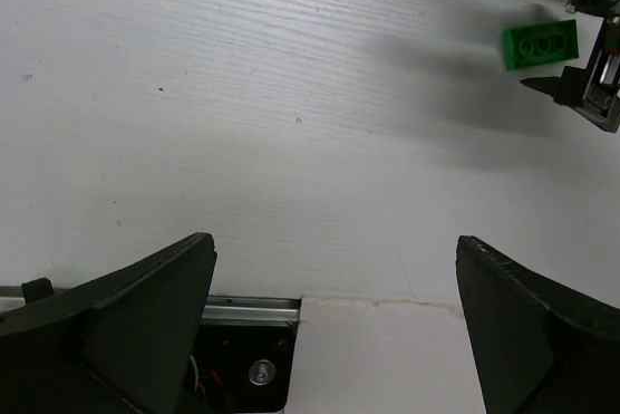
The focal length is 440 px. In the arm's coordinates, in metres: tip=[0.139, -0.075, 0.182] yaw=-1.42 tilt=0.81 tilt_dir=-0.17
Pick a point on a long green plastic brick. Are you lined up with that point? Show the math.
Long green plastic brick: at (546, 42)
Where the gripper would land, going straight down: (268, 188)
Gap right in the image ≈ 0.221 m
Gap up in the image ≈ 0.112 m
Image right, in the arm's axes = (cos(yaw), sin(yaw)) = (cos(-1.42), sin(-1.42)) = (0.150, -0.989)
Image up, in the arm's axes = (-sin(yaw), cos(yaw)) = (0.989, 0.150)
Move = gap right × image right + gap up × image up = 0.221 × (0.150, -0.989) + 0.112 × (0.989, 0.150) = (0.144, -0.202) m
Target = tip + move = (0.139, -0.075) + (0.144, -0.202) = (0.283, -0.277) m
Distance to move = √(0.144² + (-0.202)²) = 0.248 m
Lined up (within 0.02 m)? 0.248 ≥ 0.02, so no
